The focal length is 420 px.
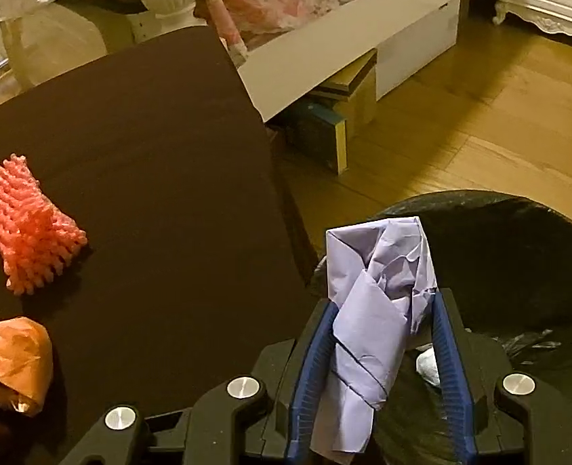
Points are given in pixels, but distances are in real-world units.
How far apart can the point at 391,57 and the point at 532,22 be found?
3.022 feet

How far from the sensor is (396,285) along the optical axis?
0.378 ft

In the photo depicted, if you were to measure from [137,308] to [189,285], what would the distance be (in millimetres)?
25

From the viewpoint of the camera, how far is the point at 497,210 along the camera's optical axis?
0.324m

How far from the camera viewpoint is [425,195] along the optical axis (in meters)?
0.344

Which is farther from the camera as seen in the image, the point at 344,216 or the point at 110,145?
the point at 344,216

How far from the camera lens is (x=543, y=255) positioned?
12.46 inches

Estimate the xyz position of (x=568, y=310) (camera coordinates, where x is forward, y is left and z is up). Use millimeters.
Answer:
(306, -248, -75)

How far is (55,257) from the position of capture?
0.590 feet

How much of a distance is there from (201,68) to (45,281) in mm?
190

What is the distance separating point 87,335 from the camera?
161mm

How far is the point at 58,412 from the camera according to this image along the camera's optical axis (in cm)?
14.0

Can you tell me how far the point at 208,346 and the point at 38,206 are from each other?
10.2 centimetres

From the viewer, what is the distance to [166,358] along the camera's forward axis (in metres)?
0.149

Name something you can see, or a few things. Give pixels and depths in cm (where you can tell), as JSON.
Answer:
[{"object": "red foam net", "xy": [28, 220]}, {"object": "crumpled lilac paper", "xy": [377, 299], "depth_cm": 11.2}, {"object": "dark brown table", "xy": [120, 156], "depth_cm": 23.7}]

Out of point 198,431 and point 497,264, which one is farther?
point 497,264

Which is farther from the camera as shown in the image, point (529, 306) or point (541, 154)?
point (541, 154)

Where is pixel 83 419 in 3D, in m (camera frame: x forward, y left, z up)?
(0.137, 0.083, -0.072)
